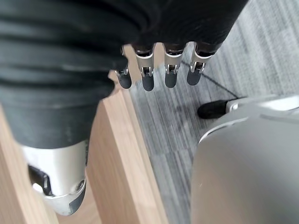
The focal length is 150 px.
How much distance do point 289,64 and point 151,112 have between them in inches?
20.06

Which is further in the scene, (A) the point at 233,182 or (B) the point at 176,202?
(B) the point at 176,202

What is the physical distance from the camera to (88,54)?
4.6 centimetres

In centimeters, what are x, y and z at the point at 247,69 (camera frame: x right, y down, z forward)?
(37.3, -17.7, 52.1)

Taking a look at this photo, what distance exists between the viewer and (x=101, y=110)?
689 mm

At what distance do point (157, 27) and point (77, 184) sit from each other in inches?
3.22

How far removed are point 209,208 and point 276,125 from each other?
3.54 inches

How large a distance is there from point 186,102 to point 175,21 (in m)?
0.584

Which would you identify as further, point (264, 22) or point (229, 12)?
point (264, 22)

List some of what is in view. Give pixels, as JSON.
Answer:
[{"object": "grey striped carpet floor", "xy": [186, 126]}]

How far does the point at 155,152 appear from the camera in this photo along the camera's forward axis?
2.296 feet

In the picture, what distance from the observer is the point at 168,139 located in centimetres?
66.8

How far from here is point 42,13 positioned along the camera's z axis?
0.115ft

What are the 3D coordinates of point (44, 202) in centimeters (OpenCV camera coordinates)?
(-19.8, 16.9, 30.0)

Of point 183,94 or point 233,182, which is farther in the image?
point 183,94

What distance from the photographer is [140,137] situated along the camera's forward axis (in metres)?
0.692

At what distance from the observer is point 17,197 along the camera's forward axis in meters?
0.328

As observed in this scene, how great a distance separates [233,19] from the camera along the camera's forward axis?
7.1 cm
